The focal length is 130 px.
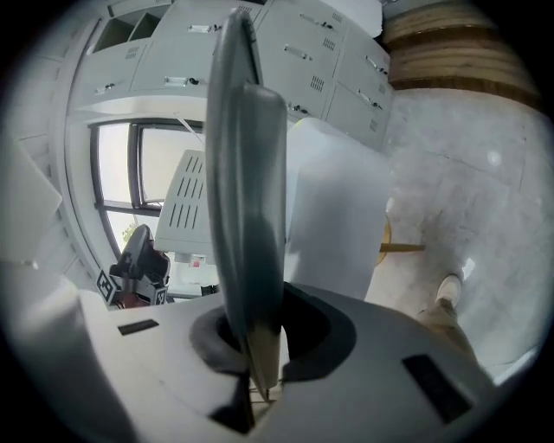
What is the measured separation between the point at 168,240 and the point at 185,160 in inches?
7.53

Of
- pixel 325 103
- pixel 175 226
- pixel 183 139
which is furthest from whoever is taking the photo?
pixel 183 139

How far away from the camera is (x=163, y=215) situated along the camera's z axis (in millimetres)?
215

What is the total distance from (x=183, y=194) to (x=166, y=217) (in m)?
0.060

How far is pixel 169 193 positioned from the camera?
0.231 meters

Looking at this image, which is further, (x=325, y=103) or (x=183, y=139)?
(x=183, y=139)

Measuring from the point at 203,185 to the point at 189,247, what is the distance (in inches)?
5.27

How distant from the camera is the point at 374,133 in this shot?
583mm

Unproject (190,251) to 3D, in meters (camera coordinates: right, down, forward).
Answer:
(-0.161, 0.061, 0.216)

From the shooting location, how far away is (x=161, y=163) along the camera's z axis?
1025 millimetres

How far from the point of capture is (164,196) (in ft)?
3.887

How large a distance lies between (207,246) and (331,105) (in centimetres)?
76.3

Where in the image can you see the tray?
(247,173)

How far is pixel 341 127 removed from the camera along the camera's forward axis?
0.544 meters

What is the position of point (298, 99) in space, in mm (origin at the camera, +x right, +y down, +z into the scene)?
(93, -525, 448)

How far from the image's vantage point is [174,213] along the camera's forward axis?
22.4 centimetres

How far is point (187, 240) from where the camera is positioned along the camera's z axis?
0.719ft
